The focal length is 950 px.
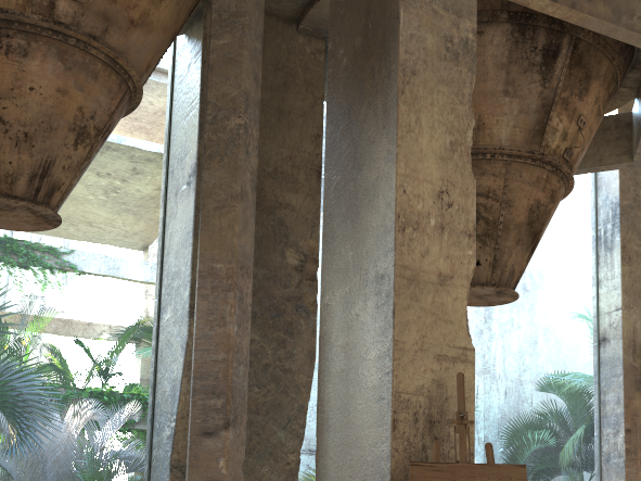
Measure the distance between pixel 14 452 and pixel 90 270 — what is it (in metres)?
10.2

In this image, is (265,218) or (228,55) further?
(265,218)

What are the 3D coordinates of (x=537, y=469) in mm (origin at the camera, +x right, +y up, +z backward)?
(12506, -13092, -53191)

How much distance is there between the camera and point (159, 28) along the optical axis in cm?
856

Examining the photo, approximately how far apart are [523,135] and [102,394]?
3793 centimetres

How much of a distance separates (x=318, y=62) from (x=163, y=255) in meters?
2.62

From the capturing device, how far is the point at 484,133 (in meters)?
9.54

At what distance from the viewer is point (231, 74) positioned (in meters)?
7.65

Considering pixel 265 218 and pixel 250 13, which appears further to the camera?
pixel 265 218

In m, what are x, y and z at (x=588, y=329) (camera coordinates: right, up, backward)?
(16.36, -5.35, -57.28)

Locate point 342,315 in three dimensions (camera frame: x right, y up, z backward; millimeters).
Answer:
(151, -519, -6634)

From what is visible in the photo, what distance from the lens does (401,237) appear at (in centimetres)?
615

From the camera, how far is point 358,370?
20.6 ft

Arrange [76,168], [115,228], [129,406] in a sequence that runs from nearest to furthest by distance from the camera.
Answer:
[76,168], [129,406], [115,228]

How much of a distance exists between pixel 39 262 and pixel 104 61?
3698 centimetres

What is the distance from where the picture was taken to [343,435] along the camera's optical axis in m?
6.31

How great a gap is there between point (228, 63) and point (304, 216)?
2.58 m

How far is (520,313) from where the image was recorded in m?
57.1

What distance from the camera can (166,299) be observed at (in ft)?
32.4

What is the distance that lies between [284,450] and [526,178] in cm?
365

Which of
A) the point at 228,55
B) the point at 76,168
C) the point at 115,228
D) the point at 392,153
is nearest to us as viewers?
the point at 392,153

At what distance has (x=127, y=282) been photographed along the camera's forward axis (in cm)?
2416

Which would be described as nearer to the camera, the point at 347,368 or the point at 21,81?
the point at 347,368
